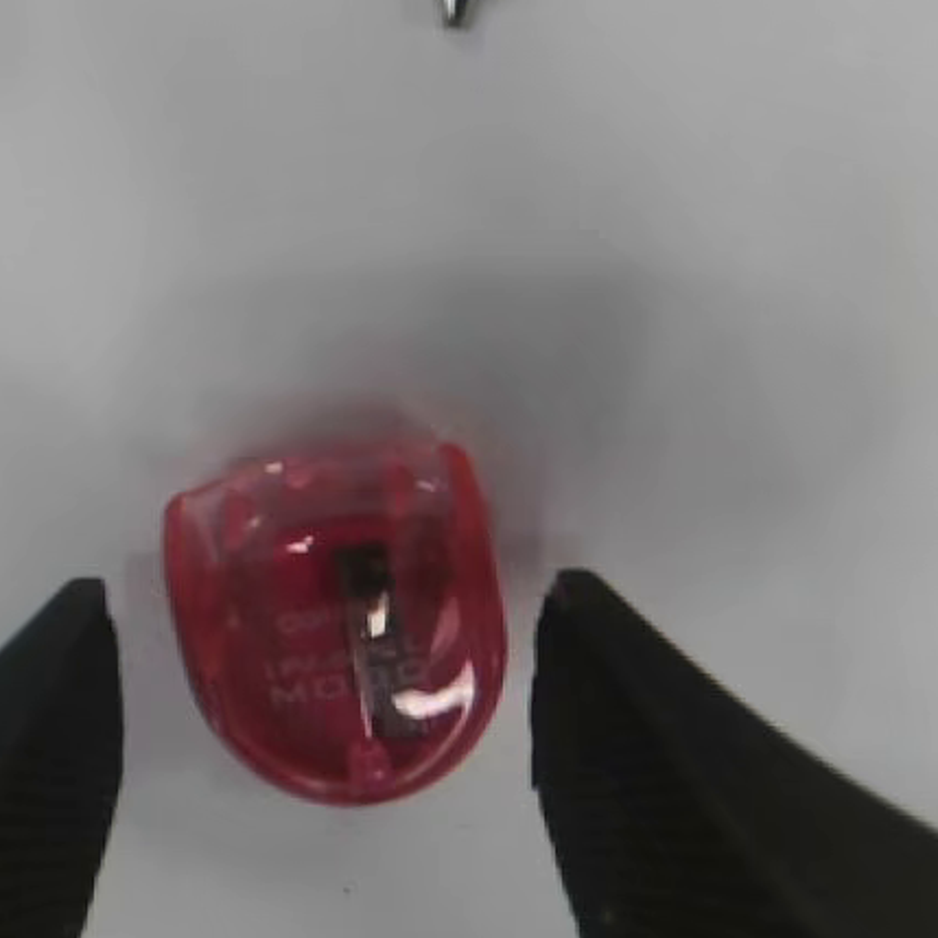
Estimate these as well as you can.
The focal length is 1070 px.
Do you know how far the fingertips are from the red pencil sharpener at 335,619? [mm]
3

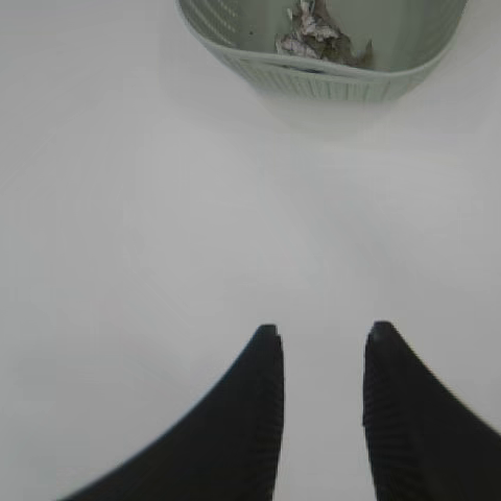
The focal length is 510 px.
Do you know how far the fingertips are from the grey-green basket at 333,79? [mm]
182

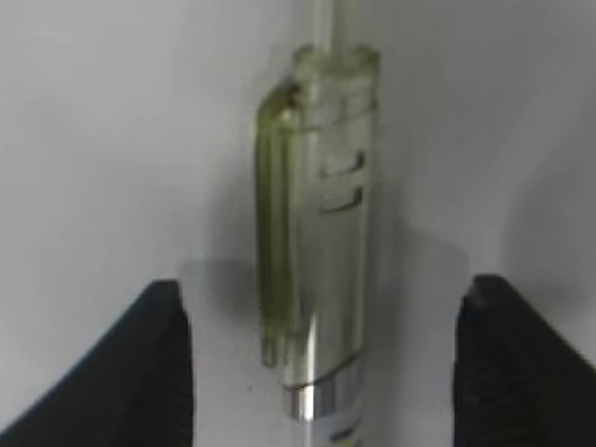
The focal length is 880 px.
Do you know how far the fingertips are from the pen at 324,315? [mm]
6

